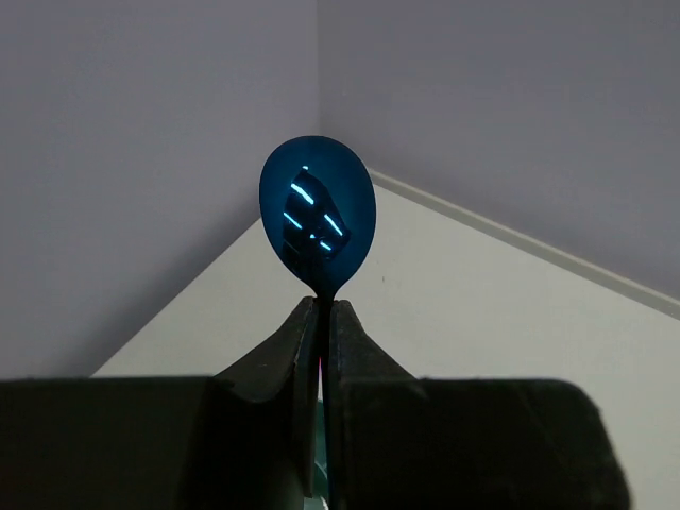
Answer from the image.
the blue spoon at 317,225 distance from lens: 4.9 in
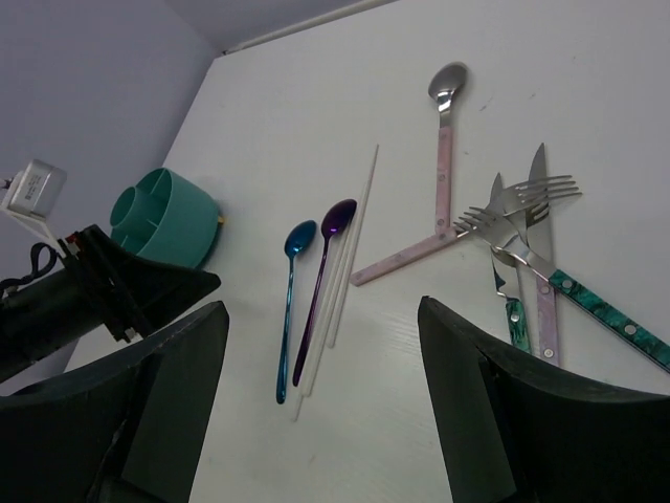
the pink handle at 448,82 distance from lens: 16.8 in
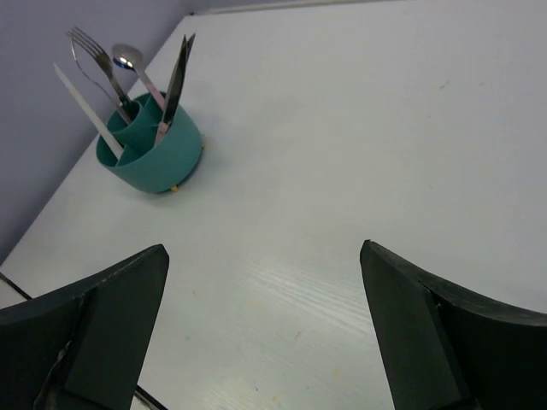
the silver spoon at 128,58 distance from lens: 20.8 in
